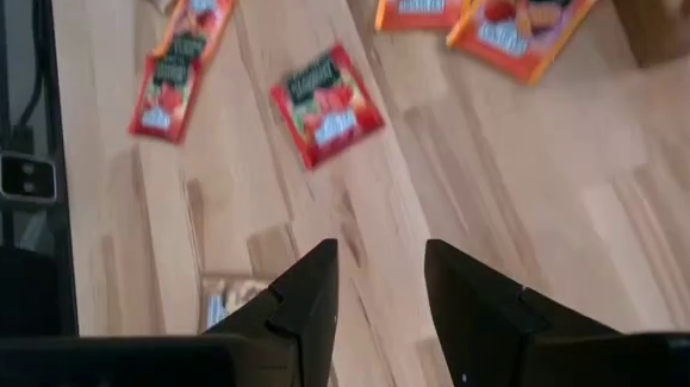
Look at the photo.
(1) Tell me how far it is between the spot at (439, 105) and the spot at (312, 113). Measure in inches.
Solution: 3.6
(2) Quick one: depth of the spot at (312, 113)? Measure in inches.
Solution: 11.2
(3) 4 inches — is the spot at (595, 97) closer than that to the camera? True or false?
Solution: False
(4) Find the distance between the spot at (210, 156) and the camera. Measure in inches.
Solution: 12.5
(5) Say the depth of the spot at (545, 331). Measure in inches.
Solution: 2.3
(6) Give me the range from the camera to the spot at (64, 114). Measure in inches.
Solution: 15.6
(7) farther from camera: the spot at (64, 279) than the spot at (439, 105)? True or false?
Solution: True
